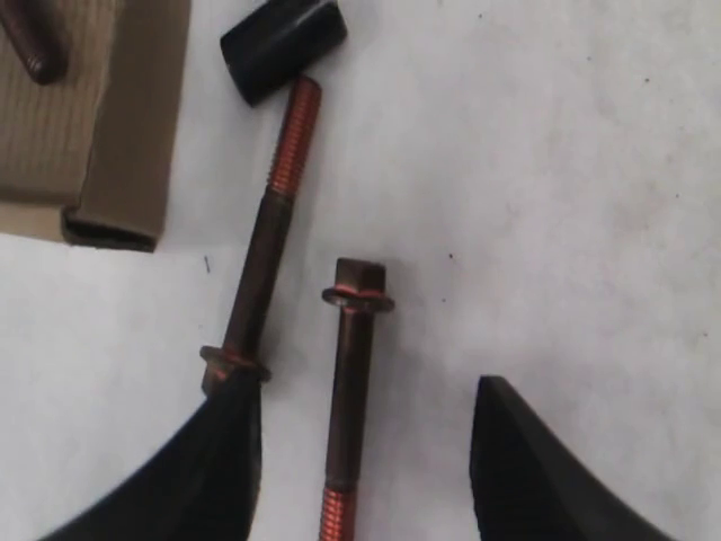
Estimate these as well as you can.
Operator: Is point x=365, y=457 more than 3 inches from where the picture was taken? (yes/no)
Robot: yes
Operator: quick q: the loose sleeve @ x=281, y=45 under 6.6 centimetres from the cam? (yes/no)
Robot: no
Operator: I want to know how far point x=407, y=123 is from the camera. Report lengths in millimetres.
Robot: 144 millimetres or so.
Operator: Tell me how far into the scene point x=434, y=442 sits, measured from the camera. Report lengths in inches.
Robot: It's 5.5 inches away.
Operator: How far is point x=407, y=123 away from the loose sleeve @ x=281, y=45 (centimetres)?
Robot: That's roughly 3.7 centimetres.
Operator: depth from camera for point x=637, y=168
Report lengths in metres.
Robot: About 0.136 metres.
